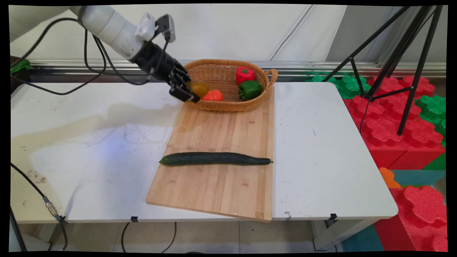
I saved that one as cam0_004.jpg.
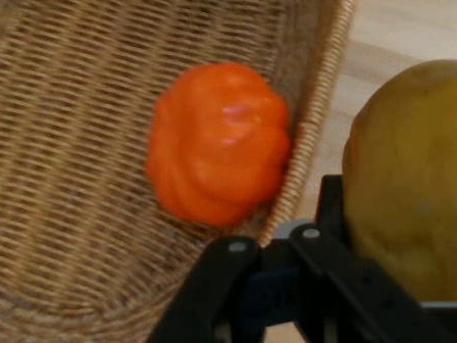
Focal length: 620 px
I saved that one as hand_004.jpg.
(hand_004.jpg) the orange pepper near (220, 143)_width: 73 millimeters
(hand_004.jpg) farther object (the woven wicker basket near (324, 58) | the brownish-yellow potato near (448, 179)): the woven wicker basket
